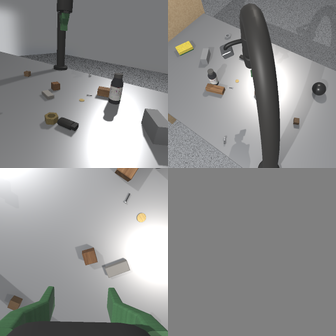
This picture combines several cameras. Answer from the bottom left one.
Input: How would you describe where the coin at (141,217) is, relative to the fingers, on all three gripper axes in millimeters? No need to be exact.
Output: Right 130 mm, up 60 mm and forward 229 mm.
Input: How would you describe where the bolt at (127,199) is, relative to the fingers, on all three gripper axes in millimeters? No need to be exact.
Output: Right 95 mm, up 98 mm and forward 227 mm.
Input: Between the cube at (89,256) and the block at (117,268), which sits closer to the tool tip?
Output: The cube.
